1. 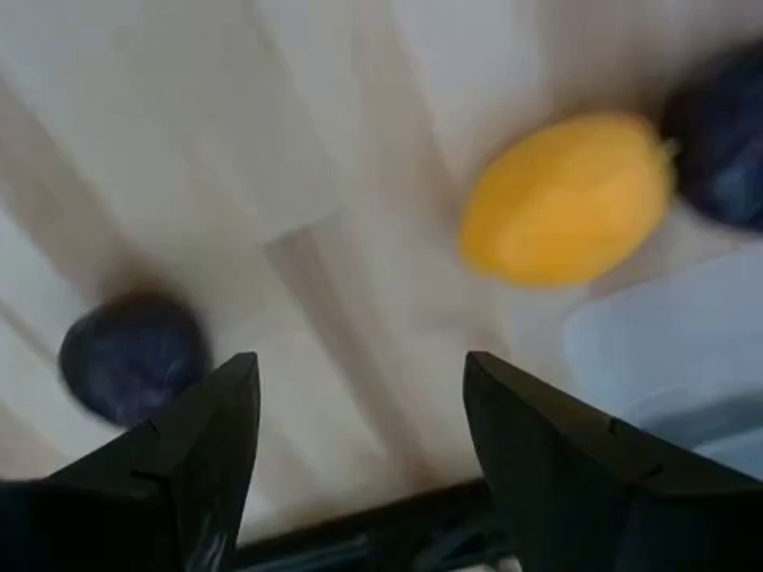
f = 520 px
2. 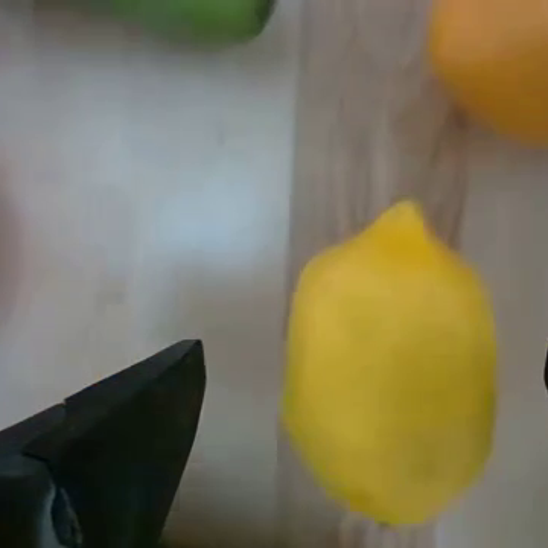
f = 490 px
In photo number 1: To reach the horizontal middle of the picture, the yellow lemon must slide left.
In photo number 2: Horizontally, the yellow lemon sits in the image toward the right.
